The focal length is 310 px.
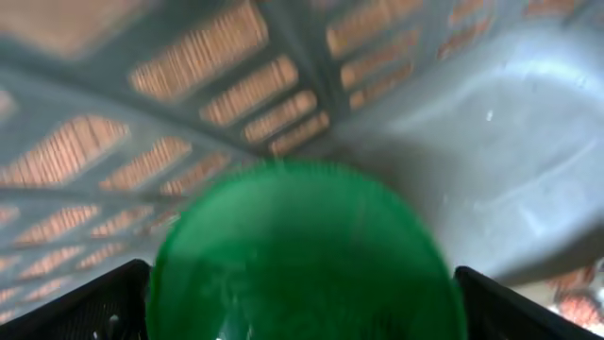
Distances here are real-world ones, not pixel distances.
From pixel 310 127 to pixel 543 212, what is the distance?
98 millimetres

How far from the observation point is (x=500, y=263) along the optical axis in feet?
0.401

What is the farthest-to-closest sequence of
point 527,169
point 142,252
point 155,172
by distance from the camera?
point 142,252 > point 527,169 > point 155,172

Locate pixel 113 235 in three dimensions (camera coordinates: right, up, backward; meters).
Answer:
(-0.079, -0.027, -0.126)

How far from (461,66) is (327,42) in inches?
2.94

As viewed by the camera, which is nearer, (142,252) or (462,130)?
(462,130)

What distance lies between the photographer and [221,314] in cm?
6.7

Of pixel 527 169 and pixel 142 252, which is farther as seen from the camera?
pixel 142 252

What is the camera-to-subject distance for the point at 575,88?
4.67 inches

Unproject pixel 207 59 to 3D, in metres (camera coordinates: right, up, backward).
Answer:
(-0.019, 0.022, -0.061)

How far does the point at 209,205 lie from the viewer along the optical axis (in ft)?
0.219

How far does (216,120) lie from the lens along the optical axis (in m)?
0.083

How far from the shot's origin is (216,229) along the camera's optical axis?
0.219ft

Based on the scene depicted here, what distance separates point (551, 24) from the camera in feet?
0.366

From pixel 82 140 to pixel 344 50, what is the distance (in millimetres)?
66

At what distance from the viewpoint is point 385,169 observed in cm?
13.5

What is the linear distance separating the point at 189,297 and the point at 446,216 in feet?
0.347

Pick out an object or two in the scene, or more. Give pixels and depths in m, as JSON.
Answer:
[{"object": "basket", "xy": [189, 65], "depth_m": 0.060}]
